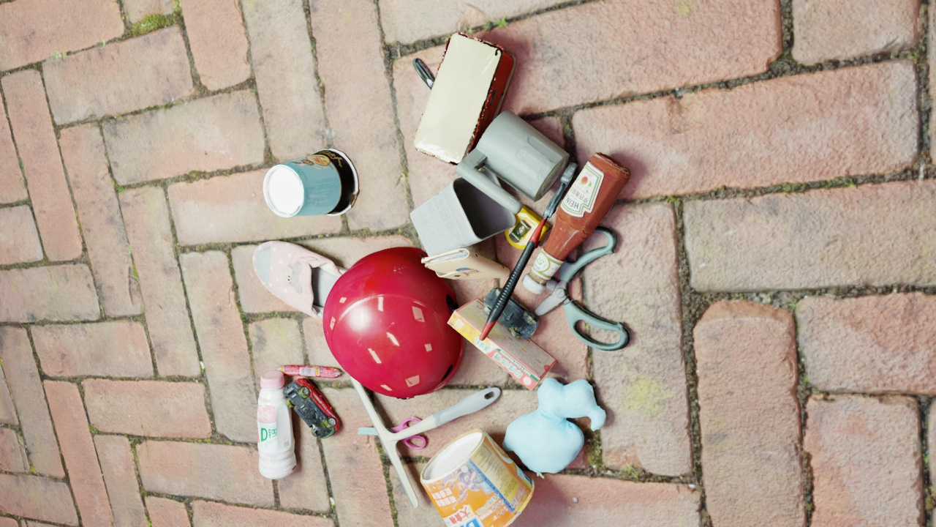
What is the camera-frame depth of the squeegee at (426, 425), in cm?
107.7
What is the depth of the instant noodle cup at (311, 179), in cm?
104.4
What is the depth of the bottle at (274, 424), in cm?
122.3
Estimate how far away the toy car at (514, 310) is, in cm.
98.9
